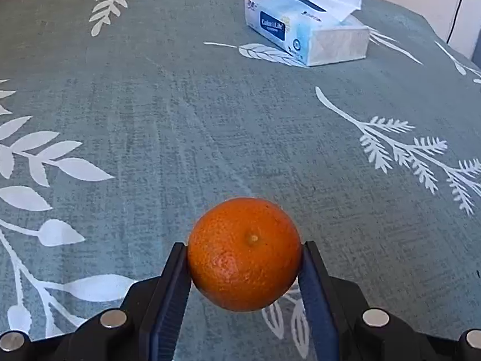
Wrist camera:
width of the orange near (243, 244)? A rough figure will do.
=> Around 4cm.
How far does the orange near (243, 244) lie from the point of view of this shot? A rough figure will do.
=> Around 11cm.
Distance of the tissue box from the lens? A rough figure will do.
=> Around 33cm.
